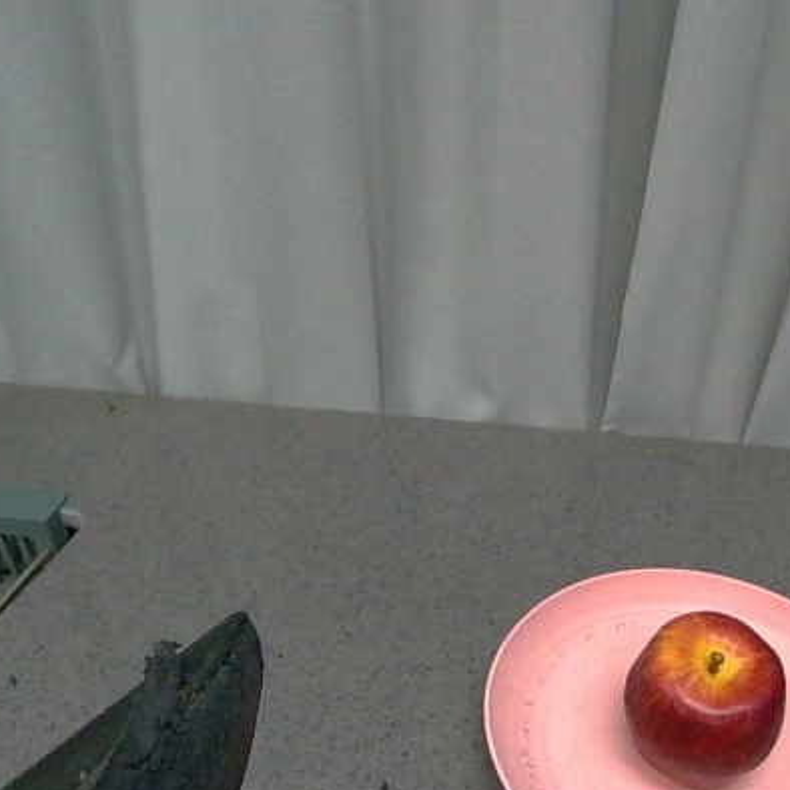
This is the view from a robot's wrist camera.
**Because of the apple, which side of the frame is the safe lane, left or right?
a) right
b) left**
b

**If this photo were cut into a left photo and a right photo, which one, left or right, would the apple mostly be missing from?
a) left
b) right**
a

